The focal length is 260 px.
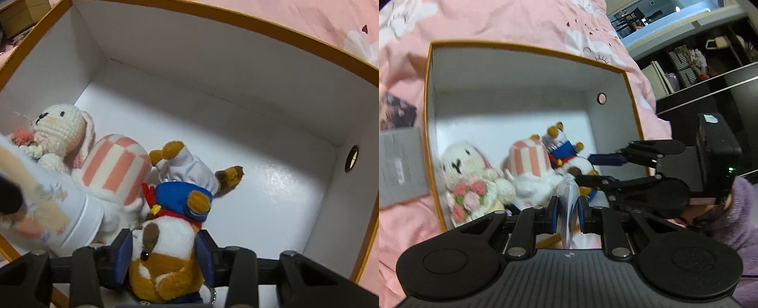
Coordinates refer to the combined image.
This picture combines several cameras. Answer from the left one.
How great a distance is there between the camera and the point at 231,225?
0.212 meters

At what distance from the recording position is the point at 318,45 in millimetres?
151

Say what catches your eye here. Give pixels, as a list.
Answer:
- soft plush dog (169, 253)

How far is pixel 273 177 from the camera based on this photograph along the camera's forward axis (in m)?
0.224

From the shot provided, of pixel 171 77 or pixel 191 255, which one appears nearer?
pixel 191 255

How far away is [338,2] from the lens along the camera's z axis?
273 millimetres

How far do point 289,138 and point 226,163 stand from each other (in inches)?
2.54

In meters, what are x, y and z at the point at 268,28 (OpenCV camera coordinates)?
(0.055, -0.084, 0.161)

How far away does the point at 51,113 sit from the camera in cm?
21.3

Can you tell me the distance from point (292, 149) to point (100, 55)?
235mm

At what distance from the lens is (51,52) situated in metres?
0.227

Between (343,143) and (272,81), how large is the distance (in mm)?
89

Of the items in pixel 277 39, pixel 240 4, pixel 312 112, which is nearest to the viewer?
pixel 277 39

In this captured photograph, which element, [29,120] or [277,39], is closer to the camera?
[277,39]

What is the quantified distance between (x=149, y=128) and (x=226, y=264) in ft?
0.598

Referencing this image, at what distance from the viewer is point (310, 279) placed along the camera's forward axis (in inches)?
2.85

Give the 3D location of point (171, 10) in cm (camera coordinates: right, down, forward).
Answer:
(-1.2, -11.2, 18.6)

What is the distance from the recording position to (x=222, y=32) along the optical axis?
18.6cm
